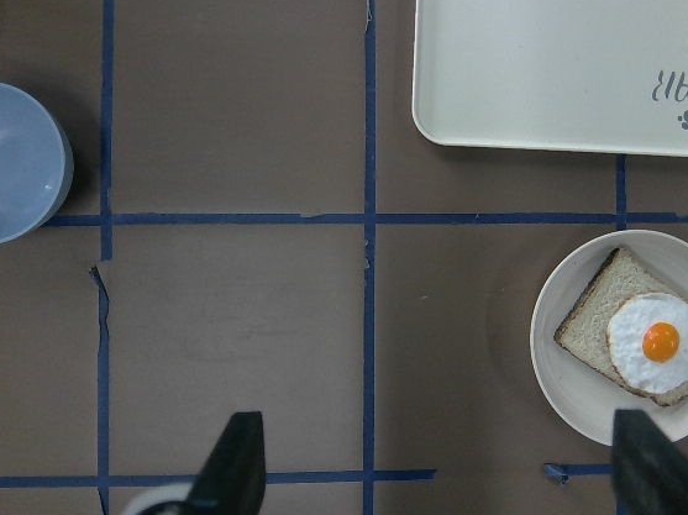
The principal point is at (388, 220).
The bread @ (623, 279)'s position minus the fingertip position, in camera axes x right, y down, z forward, units of centimetres: what is it?
Answer: 20.2, -0.4, 36.4
